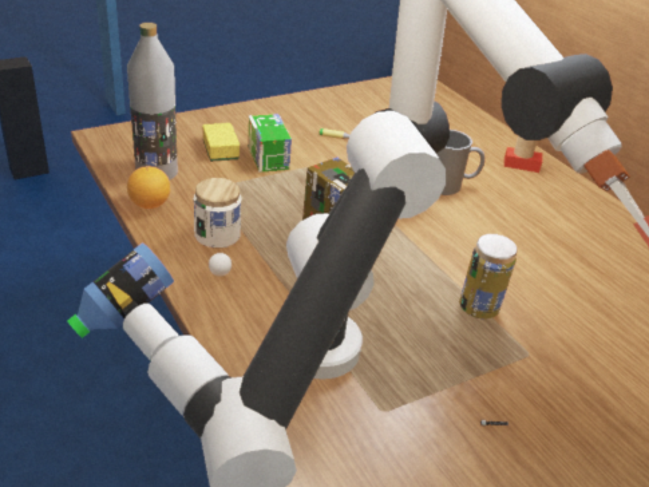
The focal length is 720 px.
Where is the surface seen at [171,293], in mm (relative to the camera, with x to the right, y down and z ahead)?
(-258, 85, 1210)

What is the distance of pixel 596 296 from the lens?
51.64 inches

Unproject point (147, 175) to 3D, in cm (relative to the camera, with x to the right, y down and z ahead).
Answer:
(-33.4, -12.8, 136.0)

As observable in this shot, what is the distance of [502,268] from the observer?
1162 millimetres

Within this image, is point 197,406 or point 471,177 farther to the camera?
point 471,177

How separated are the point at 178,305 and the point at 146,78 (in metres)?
0.449

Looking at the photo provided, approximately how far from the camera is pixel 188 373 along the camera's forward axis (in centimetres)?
85.6

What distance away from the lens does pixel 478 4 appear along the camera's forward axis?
3.779ft

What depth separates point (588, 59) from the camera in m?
1.110

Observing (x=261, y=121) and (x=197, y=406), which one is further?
(x=261, y=121)

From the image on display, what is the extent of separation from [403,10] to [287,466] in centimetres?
83.0

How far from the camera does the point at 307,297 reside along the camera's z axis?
2.835 feet

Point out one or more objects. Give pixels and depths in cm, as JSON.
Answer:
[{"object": "box", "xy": [269, 142], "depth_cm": 151.1}, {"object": "bottle", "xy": [127, 278], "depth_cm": 94.1}, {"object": "sponge", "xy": [221, 142], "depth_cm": 155.8}, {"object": "jar", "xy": [217, 213], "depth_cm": 126.9}]

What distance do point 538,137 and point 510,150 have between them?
579mm

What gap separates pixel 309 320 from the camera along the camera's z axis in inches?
33.61

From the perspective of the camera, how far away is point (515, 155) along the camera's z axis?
5.396 feet

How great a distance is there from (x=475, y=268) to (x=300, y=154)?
1.917ft
